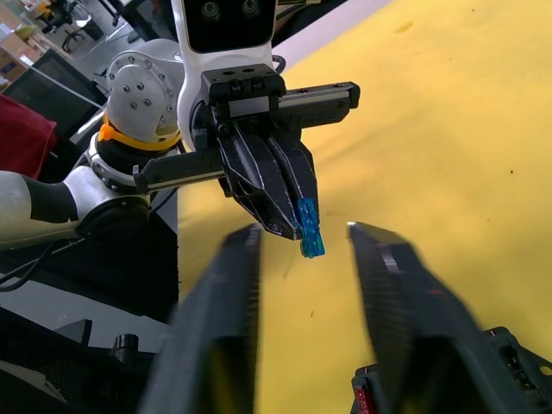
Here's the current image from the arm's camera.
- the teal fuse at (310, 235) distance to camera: 10 cm
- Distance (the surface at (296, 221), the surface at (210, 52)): 10 cm
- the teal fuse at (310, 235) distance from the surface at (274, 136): 6 cm
